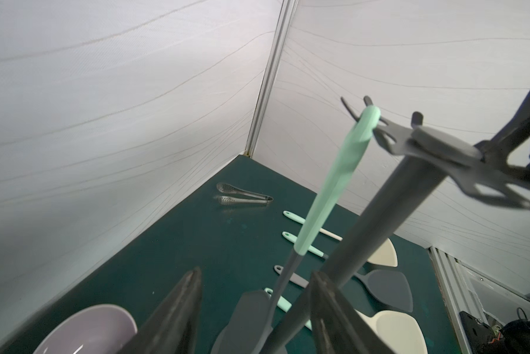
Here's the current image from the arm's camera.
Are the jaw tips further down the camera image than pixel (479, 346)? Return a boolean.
false
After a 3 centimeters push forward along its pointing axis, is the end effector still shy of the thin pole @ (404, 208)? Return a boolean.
false
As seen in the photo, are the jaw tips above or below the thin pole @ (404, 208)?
below
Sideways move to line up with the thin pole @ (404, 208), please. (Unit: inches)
2.9 inches right
